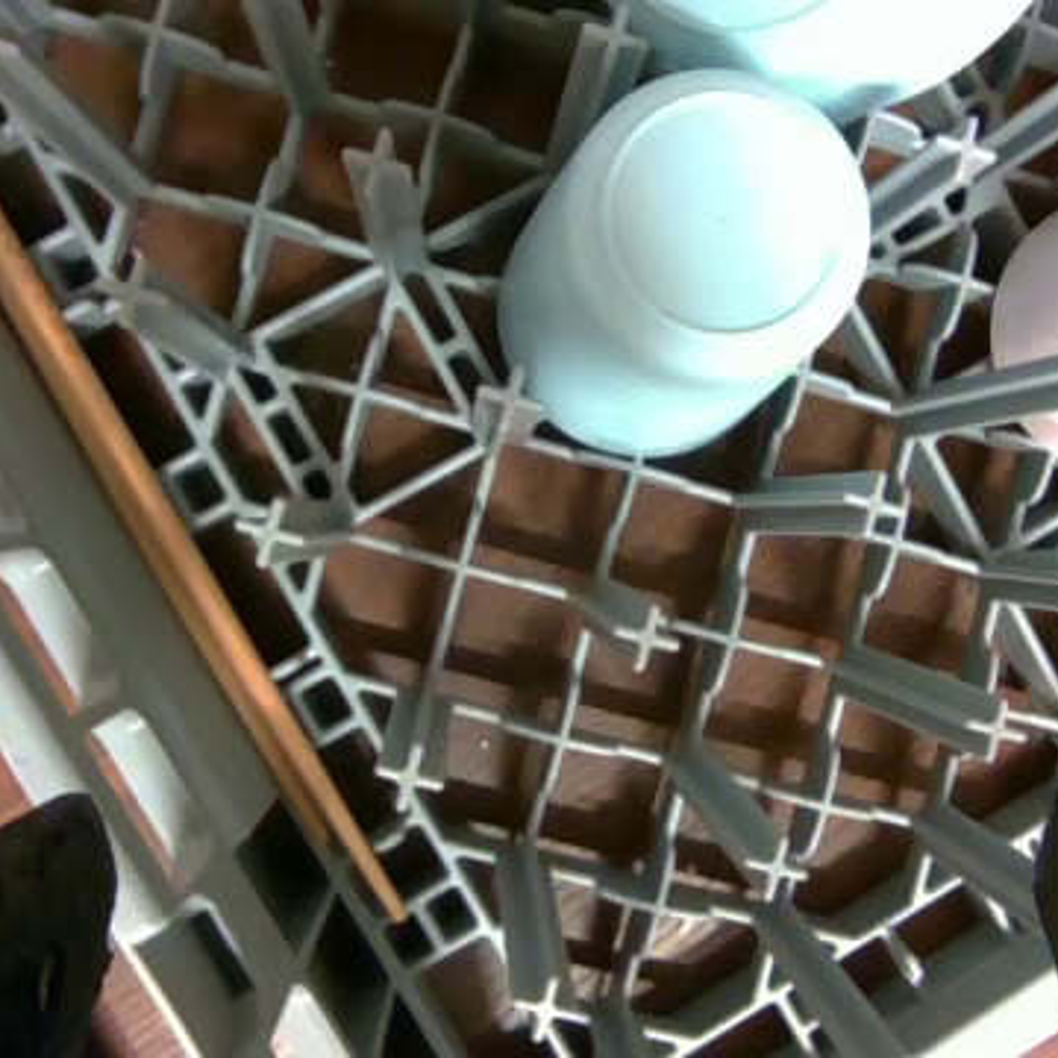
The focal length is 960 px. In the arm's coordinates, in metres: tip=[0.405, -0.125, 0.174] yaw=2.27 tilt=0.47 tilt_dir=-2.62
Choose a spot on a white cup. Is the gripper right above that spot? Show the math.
White cup: pixel (689, 263)
Going straight down, the gripper lands at: (497, 668)
Offset right in the picture ≈ 0.029 m
Offset up in the picture ≈ 0.084 m
Picture right, in the arm's axes = (cos(yaw), sin(yaw)) = (cos(2.27), sin(2.27)) = (-0.644, 0.765)
Picture up, in the arm's axes = (-sin(yaw), cos(yaw)) = (-0.765, -0.644)
Move = offset right × picture right + offset up × picture up = 0.029 × (-0.644, 0.765) + 0.084 × (-0.765, -0.644) = (-0.083, -0.032) m
New position = tip + move = (0.405, -0.125) + (-0.083, -0.032) = (0.322, -0.157) m
Distance to move = √((-0.083)² + (-0.032)²) = 0.089 m
Lined up (within 0.02 m)? 0.089 ≥ 0.02, so no
